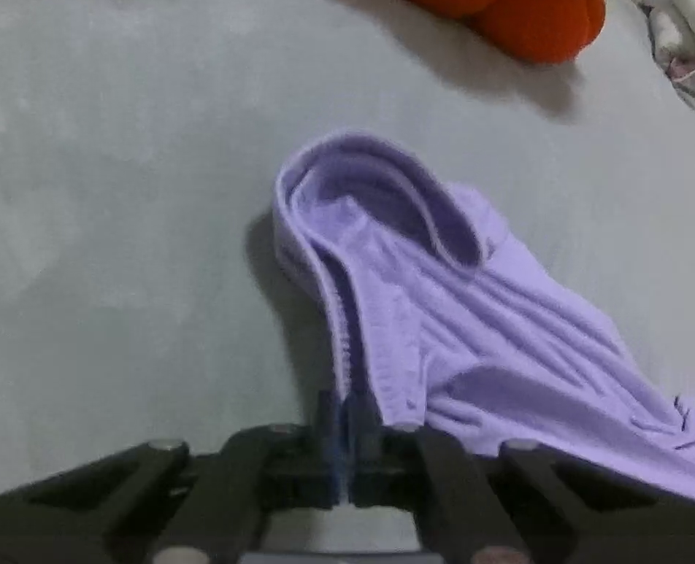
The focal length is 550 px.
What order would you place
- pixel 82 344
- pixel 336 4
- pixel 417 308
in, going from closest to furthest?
pixel 82 344 < pixel 417 308 < pixel 336 4

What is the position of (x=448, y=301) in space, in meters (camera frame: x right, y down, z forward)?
(0.041, 0.008, 0.220)

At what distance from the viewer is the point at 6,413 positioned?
0.433 feet

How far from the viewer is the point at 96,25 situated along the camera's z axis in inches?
8.62

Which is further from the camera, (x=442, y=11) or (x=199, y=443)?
(x=442, y=11)

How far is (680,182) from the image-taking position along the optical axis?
1.818 ft

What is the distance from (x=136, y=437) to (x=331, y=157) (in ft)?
0.41

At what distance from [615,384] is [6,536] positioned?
272mm

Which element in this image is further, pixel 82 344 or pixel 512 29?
pixel 512 29

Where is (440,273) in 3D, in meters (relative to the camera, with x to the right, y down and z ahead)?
(0.038, -0.004, 0.222)

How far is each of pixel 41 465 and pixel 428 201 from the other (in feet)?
0.56

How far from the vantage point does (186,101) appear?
22.4 centimetres

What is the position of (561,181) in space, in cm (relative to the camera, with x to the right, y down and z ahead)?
(15.5, -7.3, 37.1)

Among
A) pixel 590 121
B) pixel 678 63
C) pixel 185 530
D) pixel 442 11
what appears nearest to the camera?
pixel 185 530

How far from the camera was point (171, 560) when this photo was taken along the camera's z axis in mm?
63

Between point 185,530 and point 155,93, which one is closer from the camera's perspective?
point 185,530

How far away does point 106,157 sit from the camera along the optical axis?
190mm

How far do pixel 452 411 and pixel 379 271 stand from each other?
6.0cm

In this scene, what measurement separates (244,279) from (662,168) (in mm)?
537

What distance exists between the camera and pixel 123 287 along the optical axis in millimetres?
170

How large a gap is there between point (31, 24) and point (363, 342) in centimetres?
20.5

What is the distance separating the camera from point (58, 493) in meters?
0.08

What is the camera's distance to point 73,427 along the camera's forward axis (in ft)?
0.46
